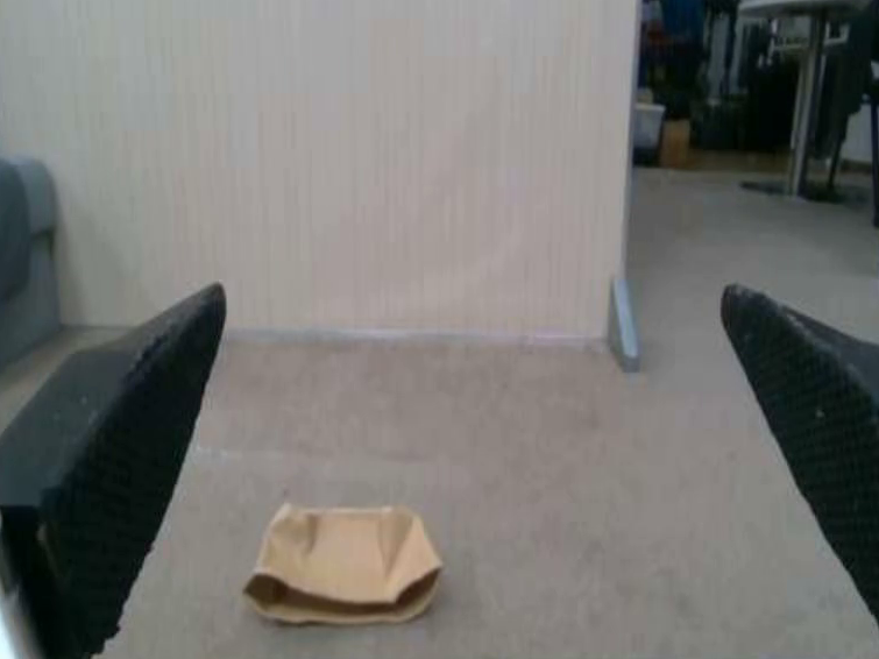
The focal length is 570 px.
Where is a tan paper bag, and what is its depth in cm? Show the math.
Pixel: (341, 566)
Edges: (256, 562), (441, 568)
Size in pixels = sqrt((441 - 256)**2 + (568 - 562)**2) = 185 px
Actual size ~ 18.1 cm
Distance from the camera = focal length * actual size / size in pixels = 570 * 18.1 / 185 = 55.8 cm
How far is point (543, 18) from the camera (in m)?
1.086
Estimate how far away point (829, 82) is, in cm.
294.4
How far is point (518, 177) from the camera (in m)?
1.164
